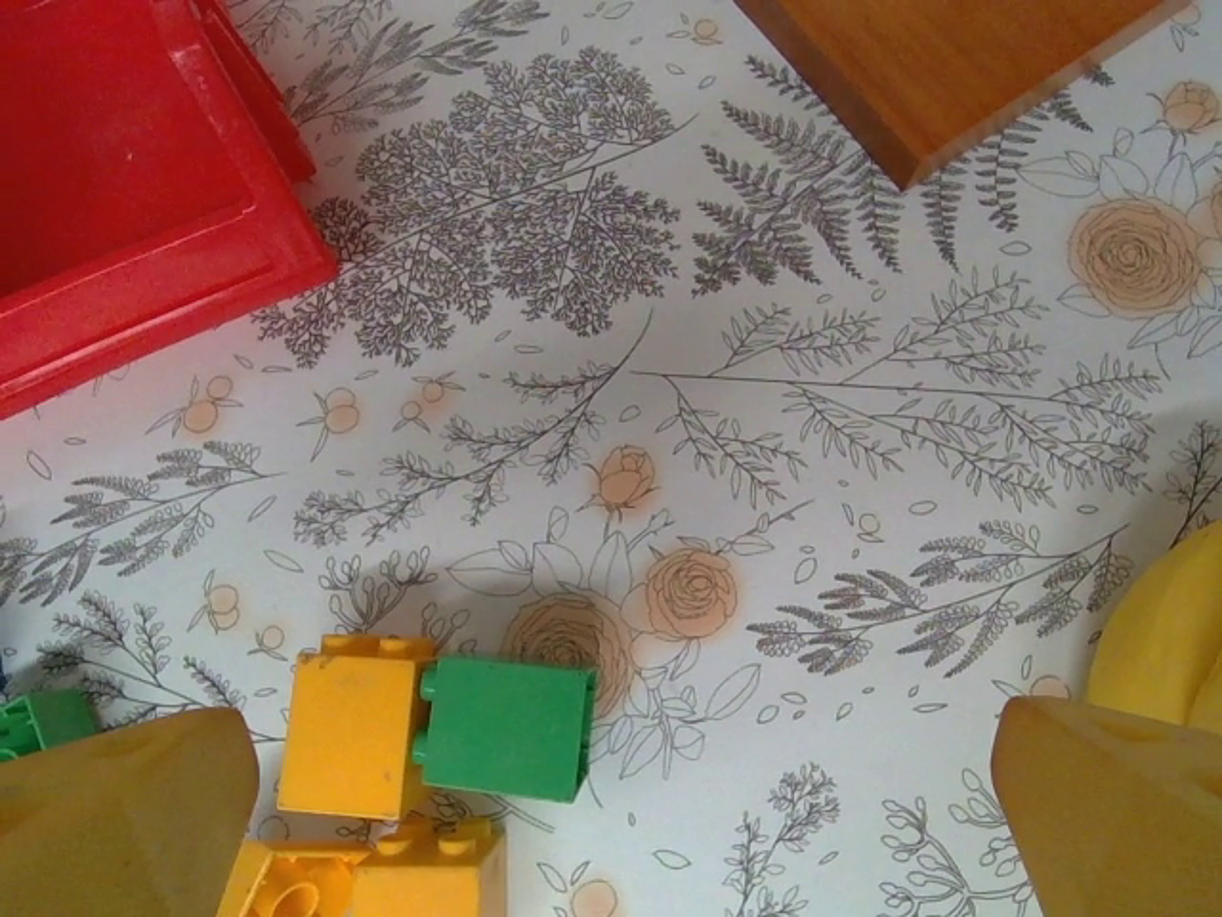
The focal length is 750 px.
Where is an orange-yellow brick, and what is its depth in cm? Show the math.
Location: (352, 736)
Opposite edges: (344, 817), (366, 637)
Size in the image = sqrt((366 - 344)**2 + (817 - 637)**2) = 181 px
True size ~ 4.4 cm
Distance = focal length * true size / size in the image = 750 * 4.4 / 181 = 18.2 cm
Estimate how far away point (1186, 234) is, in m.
0.232
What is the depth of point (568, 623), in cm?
22.0
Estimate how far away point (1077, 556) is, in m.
0.214
